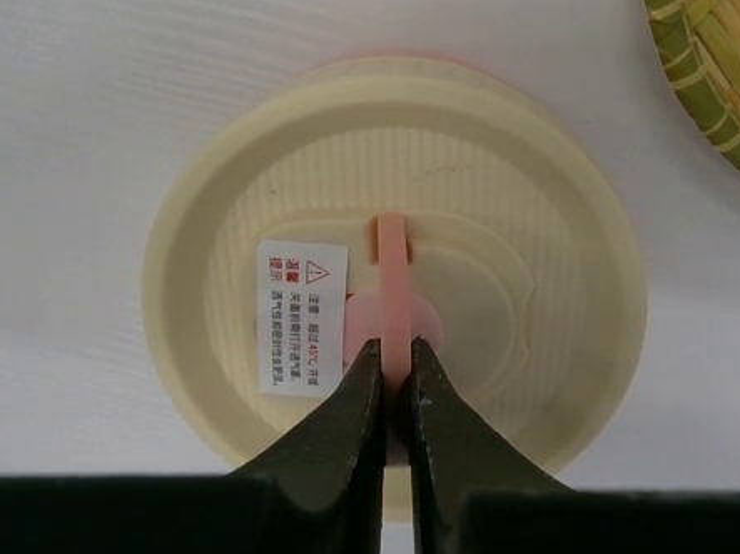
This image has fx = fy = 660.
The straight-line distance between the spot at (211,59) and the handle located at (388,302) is 10.5 cm.
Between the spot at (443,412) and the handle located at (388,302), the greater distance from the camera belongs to the handle located at (388,302).
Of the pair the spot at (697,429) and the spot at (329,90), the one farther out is the spot at (697,429).
